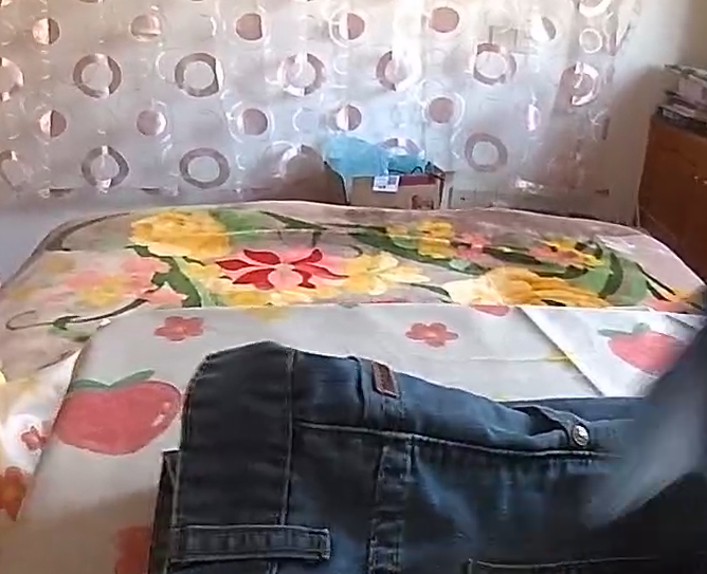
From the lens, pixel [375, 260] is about 1.29 m away.
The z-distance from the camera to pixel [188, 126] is 2.01 m.
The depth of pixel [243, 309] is 0.47 m.
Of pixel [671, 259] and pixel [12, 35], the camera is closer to pixel [671, 259].
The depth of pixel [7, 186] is 1.96 m.
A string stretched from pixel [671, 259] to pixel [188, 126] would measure 1.45 m.
